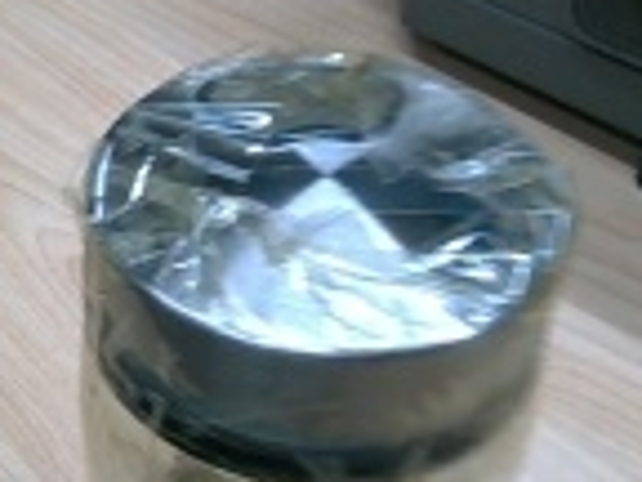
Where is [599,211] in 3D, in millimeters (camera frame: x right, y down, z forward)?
(69, -8, 251)

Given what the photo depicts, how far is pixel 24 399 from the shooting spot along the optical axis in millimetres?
196

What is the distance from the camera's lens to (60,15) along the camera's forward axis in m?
0.317

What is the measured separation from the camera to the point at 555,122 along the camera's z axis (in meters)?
0.279

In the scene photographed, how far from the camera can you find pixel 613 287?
0.747 feet

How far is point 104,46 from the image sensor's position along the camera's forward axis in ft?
0.991

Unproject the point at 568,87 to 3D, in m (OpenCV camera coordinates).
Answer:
(0.067, -0.042, 0.269)

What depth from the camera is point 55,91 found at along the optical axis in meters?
0.280

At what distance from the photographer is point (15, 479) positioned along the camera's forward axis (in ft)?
0.600

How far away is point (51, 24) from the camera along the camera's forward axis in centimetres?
31.3
